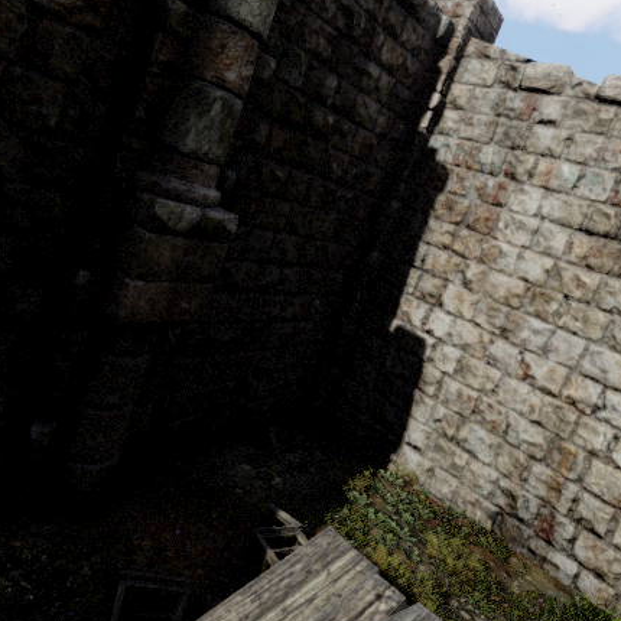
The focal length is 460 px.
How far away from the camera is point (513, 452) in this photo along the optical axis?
7089 mm

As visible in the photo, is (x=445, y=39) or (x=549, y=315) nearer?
(x=549, y=315)

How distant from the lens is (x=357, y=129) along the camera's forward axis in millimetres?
6916

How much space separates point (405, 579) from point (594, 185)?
577cm

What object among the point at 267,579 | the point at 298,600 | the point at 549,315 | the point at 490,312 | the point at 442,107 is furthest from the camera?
the point at 442,107

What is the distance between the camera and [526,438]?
6.97 meters

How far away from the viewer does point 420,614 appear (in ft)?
12.4

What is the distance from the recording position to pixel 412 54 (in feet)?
23.3

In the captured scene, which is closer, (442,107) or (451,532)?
(451,532)

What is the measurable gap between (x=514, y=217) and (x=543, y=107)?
70.5 inches

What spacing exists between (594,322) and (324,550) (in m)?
4.72

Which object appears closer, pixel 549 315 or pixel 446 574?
pixel 446 574

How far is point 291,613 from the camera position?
402 centimetres

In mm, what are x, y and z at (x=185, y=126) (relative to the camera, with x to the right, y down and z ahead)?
(-1201, -1792, 4322)

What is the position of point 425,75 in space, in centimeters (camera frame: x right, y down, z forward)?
(201, -413, 757)

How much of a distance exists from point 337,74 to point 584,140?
3806mm

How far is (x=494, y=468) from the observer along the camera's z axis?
7.27 metres

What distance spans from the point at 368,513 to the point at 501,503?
207 centimetres

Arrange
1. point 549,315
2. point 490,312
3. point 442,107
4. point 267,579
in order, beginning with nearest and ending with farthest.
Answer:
point 267,579 < point 549,315 < point 490,312 < point 442,107

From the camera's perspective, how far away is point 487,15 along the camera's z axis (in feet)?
25.2

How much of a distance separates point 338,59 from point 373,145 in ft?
5.37

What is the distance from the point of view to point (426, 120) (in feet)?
25.3

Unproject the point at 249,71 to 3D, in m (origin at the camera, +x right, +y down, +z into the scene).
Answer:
(-0.62, -2.44, 4.47)
